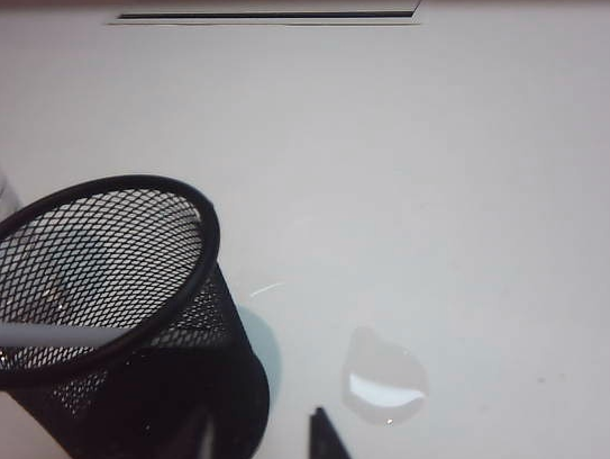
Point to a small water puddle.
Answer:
(384,379)

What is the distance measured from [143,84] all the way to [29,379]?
406 millimetres

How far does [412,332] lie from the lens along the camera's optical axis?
24.3cm

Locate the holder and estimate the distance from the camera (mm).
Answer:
(91, 298), 221 mm

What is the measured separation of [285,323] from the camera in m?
0.26

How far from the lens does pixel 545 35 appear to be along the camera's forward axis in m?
0.44

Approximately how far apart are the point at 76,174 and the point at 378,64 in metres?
0.27

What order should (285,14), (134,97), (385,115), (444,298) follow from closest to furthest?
(444,298) → (385,115) → (134,97) → (285,14)

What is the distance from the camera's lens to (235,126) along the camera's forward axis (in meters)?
0.41

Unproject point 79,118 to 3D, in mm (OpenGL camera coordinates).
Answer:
(-203, 99, -463)

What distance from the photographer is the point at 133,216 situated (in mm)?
204

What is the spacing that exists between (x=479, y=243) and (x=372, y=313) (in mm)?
74

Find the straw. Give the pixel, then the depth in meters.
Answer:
(35, 334), 0.158 meters

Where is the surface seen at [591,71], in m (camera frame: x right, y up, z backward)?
(0.219, 0.121, -0.390)

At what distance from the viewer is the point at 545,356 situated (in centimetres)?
22.4

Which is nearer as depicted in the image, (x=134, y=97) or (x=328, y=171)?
(x=328, y=171)

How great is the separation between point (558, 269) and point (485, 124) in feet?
0.46

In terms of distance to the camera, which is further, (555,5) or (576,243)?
(555,5)

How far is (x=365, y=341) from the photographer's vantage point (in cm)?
24.3

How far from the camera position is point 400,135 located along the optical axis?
1.201 ft
